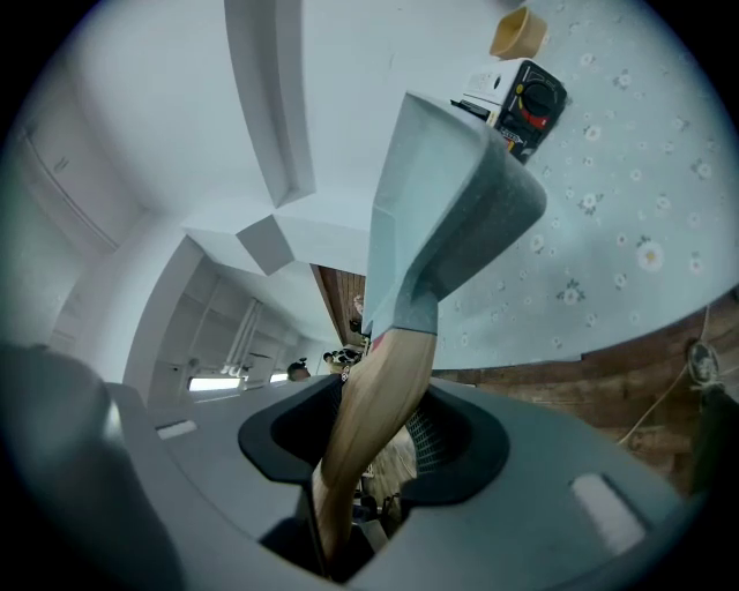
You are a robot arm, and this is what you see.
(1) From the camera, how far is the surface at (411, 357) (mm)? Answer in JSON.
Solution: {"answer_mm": 79}
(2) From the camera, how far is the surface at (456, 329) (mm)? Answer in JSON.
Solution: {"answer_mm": 319}
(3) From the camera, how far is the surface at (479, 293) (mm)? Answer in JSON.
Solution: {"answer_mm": 270}
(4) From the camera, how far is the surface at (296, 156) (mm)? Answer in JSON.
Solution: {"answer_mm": 621}
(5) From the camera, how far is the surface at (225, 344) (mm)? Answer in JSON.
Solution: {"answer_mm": 2363}
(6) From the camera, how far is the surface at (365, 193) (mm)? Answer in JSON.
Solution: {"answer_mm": 754}
